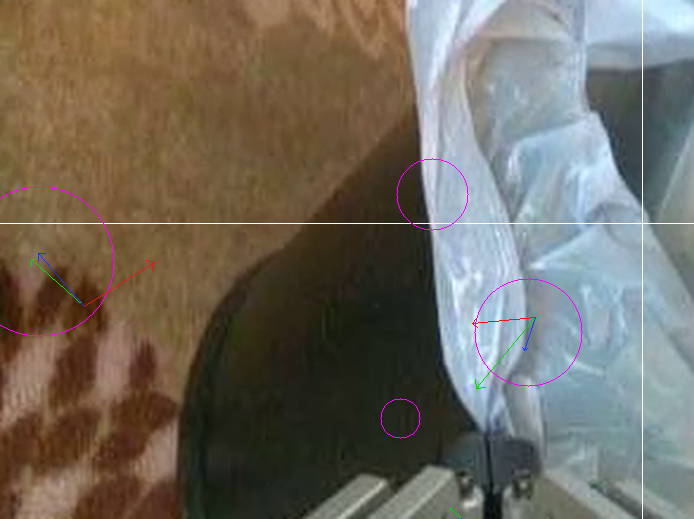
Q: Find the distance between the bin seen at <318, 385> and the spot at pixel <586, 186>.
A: around 16.4 cm
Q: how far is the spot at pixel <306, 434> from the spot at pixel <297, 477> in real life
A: around 1.4 cm
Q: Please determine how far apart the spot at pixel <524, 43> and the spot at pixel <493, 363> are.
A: around 6.9 cm
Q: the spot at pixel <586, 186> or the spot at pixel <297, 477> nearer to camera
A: the spot at pixel <586, 186>
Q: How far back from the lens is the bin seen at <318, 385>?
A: around 33.7 cm
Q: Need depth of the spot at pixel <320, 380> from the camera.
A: around 33.6 cm
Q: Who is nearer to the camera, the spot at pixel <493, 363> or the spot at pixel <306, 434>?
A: the spot at pixel <493, 363>
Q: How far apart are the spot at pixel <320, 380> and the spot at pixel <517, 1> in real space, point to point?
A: around 16.7 cm
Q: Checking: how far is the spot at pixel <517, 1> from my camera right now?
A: around 21.0 cm
